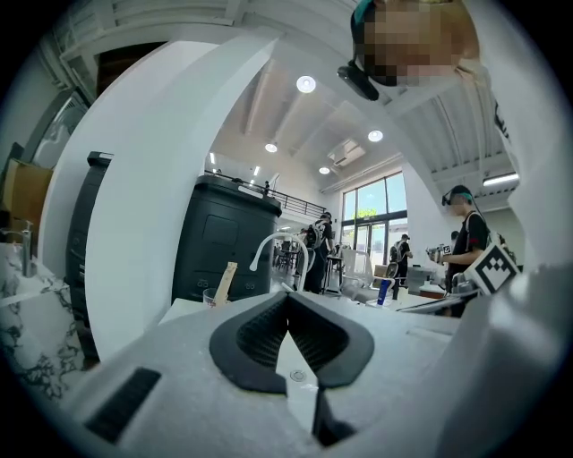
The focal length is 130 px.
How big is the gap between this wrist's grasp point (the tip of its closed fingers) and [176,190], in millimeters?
458

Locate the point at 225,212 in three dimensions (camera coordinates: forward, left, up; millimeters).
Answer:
(597, 289, 66)

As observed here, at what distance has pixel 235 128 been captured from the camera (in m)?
4.89

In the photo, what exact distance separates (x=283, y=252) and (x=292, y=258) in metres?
0.42

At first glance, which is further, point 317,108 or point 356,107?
point 317,108

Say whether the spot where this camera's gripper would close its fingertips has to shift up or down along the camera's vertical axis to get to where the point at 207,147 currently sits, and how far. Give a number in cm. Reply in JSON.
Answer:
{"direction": "up", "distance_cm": 39.6}

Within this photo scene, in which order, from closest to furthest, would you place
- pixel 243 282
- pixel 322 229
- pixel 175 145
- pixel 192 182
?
pixel 175 145 < pixel 192 182 < pixel 243 282 < pixel 322 229

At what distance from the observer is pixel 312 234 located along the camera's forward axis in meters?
2.25

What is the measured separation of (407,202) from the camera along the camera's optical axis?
12.002ft

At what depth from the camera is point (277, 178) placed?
6.12m

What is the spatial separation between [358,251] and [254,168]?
5549 mm

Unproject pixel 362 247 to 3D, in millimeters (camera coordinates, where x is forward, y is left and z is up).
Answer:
(5299, -3195, -892)

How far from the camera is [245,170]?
18.319 ft

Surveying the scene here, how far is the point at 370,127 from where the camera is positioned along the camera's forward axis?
3697mm

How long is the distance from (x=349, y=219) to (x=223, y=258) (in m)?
6.38

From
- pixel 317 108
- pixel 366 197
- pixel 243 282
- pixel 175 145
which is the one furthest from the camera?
pixel 366 197

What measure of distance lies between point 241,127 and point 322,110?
11.194 ft

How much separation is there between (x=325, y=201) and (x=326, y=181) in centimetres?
111.4

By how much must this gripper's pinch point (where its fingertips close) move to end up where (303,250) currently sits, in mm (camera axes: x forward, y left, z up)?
(425, -56, -41)

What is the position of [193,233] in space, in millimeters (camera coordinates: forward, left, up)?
(521, 406, -29)

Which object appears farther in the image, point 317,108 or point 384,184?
point 384,184

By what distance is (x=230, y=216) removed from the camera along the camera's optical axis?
0.61 m

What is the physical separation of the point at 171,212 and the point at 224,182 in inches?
10.26

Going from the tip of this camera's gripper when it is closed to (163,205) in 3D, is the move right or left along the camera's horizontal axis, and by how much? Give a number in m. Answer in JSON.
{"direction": "left", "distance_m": 0.345}

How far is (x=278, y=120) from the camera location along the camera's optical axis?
443.2cm

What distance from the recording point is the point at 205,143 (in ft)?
1.46

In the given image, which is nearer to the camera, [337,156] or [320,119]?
[320,119]
